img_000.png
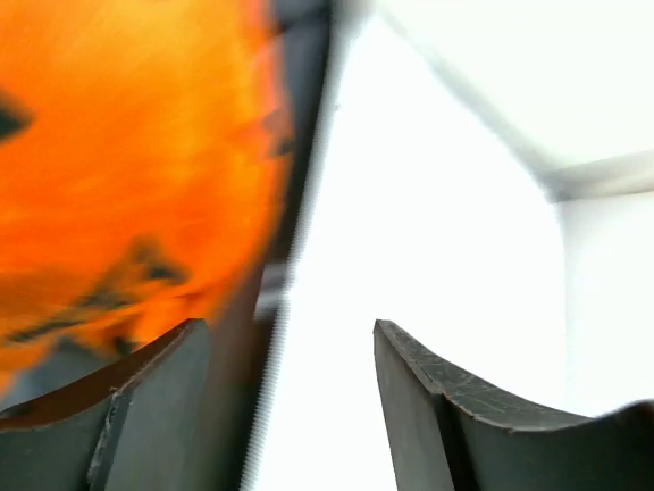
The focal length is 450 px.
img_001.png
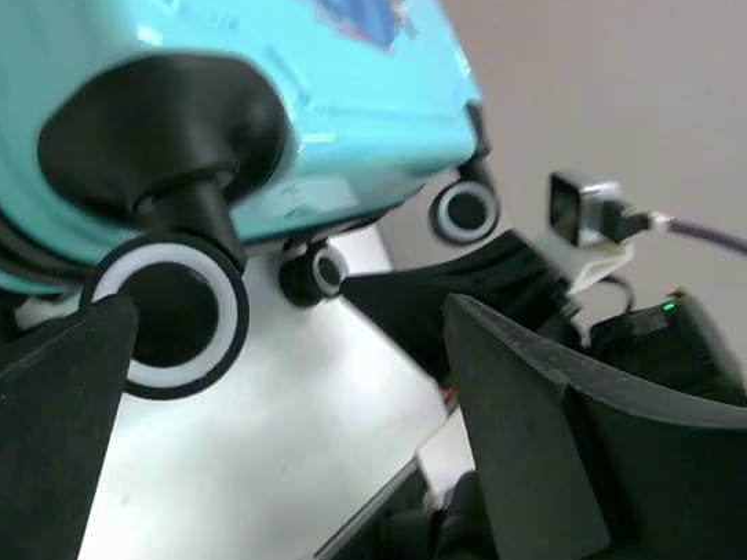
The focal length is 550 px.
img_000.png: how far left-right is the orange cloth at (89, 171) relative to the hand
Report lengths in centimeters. 5.3 left
